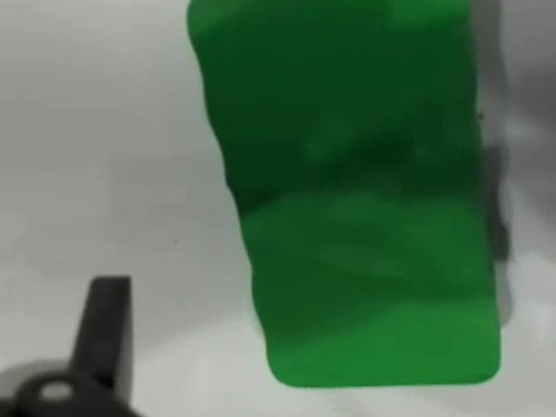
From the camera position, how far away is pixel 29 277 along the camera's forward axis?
23.0 centimetres

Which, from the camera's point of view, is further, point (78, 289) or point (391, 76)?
point (78, 289)

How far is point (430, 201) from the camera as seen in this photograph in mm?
184

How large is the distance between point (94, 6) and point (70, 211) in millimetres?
55

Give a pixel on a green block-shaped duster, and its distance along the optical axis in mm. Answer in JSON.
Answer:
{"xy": [352, 165], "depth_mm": 182}

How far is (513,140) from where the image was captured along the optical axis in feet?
0.64

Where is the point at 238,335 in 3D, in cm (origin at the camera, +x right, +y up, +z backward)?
(-1.1, -3.4, -22.9)

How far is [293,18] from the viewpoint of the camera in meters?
0.17

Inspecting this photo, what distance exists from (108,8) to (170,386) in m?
0.11

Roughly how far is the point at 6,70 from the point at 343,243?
0.293ft

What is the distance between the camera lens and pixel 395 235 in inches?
7.44

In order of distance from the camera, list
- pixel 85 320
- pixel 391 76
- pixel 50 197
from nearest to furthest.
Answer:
pixel 85 320 → pixel 391 76 → pixel 50 197

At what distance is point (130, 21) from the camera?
0.19m

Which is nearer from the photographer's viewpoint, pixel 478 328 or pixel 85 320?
pixel 85 320

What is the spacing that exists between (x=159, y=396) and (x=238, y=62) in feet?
0.36

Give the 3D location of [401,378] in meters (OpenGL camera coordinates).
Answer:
(0.029, -0.040, -0.208)

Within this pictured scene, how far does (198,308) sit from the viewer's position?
227 millimetres

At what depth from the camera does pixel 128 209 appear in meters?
0.22
